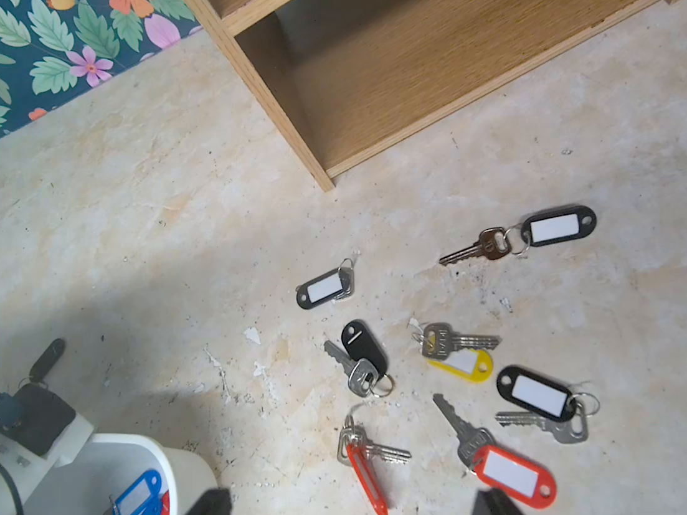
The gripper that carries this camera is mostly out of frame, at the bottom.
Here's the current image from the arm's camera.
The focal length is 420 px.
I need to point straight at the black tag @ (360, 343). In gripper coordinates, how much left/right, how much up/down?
1.5 cm to the right and 10.0 cm down
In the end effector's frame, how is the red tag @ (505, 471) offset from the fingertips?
10.2 cm to the right, 13.1 cm down and 12.1 cm forward
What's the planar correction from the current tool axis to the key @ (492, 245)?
11.3 cm to the right and 3.4 cm down
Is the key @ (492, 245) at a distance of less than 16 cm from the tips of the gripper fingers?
no
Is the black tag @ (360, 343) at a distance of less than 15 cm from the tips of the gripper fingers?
no
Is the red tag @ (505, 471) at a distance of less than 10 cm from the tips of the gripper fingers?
no
